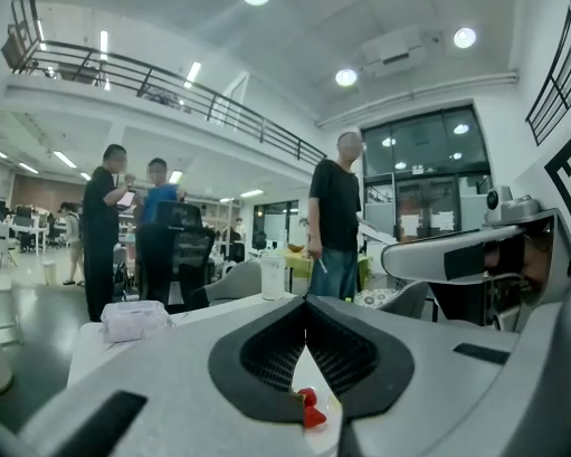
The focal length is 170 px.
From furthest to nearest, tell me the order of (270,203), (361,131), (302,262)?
(270,203), (361,131), (302,262)

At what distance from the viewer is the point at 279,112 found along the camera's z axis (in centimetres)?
426.6

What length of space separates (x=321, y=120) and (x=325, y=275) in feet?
19.705

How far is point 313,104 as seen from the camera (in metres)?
4.880

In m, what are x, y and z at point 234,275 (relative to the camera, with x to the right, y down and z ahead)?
(-0.366, 0.335, 1.176)

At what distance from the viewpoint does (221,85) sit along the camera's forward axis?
422.9cm

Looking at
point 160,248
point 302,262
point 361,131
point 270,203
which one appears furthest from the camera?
point 270,203

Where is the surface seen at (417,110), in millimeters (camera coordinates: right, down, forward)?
(3717, -3341, 3299)

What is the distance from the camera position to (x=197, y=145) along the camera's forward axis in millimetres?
2684

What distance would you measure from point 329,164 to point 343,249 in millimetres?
607

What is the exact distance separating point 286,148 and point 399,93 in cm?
370.0

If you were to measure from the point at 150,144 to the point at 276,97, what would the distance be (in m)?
3.658

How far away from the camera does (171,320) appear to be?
36.8cm

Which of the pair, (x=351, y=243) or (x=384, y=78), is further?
(x=384, y=78)

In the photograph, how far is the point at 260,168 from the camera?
3.745m

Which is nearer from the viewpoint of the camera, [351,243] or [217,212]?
[351,243]

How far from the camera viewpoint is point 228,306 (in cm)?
56.1

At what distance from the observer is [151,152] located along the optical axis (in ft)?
9.057

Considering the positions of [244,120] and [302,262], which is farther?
[244,120]

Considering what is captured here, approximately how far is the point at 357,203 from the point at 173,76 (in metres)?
3.979

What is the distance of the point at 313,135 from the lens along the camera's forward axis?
5.257m

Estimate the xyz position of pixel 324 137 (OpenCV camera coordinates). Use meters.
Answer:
(1.406, -3.325, 5.571)

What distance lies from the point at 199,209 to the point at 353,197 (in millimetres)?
1113
